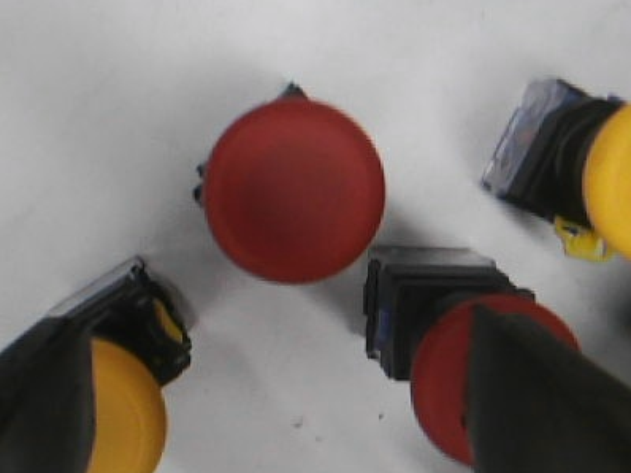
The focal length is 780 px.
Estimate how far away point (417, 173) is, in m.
0.238
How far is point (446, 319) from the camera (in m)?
0.171
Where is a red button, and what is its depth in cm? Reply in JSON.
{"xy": [294, 183], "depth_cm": 16.0}
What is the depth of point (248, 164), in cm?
15.9
